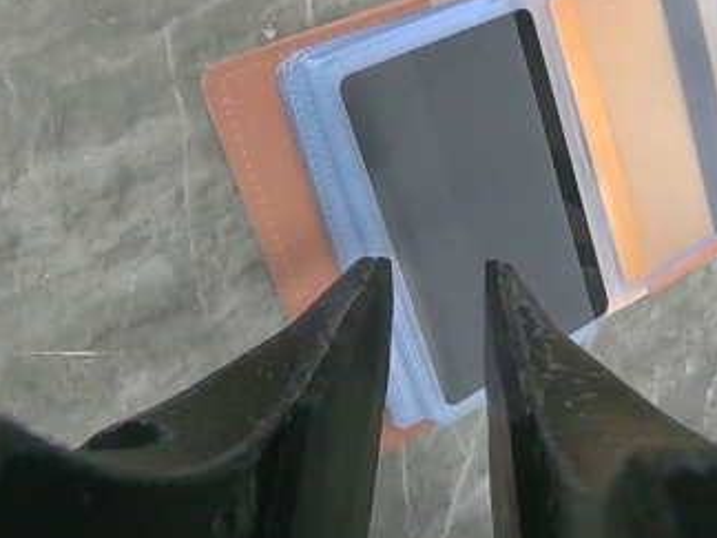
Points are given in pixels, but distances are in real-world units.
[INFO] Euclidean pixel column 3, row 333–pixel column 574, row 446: 14.3 cm.
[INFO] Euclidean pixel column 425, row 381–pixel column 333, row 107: 7.1 cm.
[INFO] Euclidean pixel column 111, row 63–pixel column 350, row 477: 11.1 cm.
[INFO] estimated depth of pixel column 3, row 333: 18.6 cm.
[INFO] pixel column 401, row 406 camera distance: 21.6 cm.
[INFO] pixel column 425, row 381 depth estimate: 21.5 cm.
